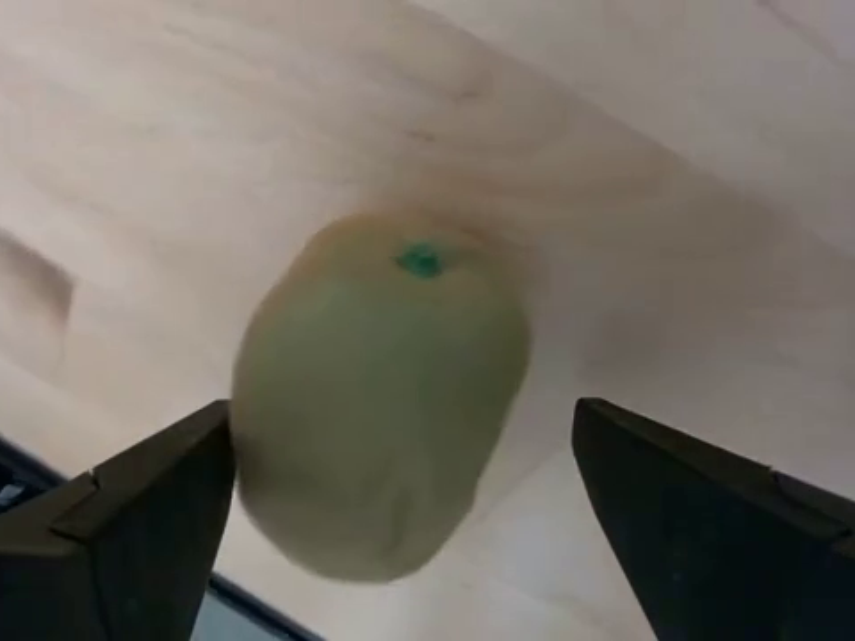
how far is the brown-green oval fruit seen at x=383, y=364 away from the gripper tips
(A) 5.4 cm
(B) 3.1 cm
(B)
